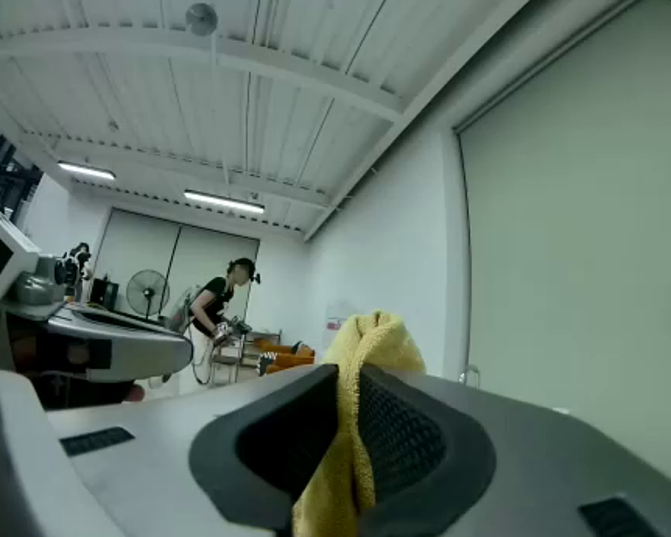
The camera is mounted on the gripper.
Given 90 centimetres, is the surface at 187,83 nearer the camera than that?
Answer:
no
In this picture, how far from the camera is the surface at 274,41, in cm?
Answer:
~122.1 centimetres
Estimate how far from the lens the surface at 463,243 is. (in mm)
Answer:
~1242 millimetres
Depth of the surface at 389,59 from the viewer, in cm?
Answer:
~125.0 centimetres
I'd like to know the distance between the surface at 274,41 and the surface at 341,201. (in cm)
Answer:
~224.6 centimetres
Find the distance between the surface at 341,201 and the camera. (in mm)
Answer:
~3317 millimetres
